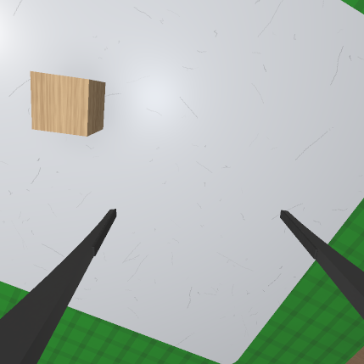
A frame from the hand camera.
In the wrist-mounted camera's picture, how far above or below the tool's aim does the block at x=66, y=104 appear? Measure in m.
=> up: 0.058
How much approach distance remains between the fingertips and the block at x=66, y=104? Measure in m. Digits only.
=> 0.068
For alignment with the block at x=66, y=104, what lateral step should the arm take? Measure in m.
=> left: 0.101
